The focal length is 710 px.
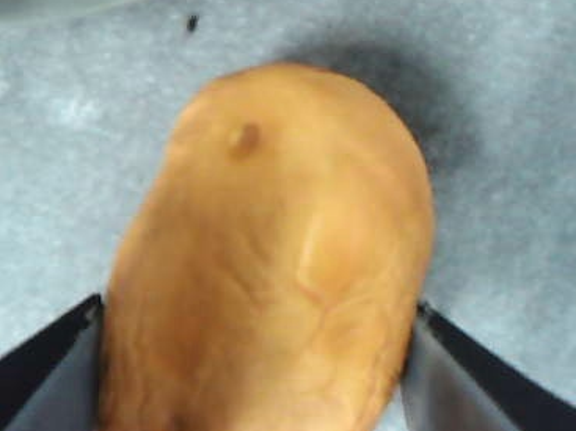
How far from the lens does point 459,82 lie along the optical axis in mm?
153

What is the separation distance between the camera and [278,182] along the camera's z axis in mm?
104

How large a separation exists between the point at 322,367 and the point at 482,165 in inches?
2.78

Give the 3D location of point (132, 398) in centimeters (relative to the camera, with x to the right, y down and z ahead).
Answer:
(-2.3, 2.7, 10.7)

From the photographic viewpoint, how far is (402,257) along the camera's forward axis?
11.0 centimetres

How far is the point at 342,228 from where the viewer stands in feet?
0.340

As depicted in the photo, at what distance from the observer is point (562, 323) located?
6.11 inches

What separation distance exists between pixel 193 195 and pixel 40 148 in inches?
3.09

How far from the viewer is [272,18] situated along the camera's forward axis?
15.8cm

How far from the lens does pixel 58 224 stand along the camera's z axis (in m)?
0.171

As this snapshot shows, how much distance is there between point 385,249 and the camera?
0.107 m

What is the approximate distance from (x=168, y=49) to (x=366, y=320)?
0.087m

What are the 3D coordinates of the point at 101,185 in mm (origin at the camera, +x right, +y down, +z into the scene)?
(-45, -7, 168)

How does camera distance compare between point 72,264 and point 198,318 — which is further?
point 72,264

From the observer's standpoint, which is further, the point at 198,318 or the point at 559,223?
the point at 559,223

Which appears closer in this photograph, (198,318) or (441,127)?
(198,318)

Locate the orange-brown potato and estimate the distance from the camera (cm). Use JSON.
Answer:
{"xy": [266, 304], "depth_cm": 10.2}
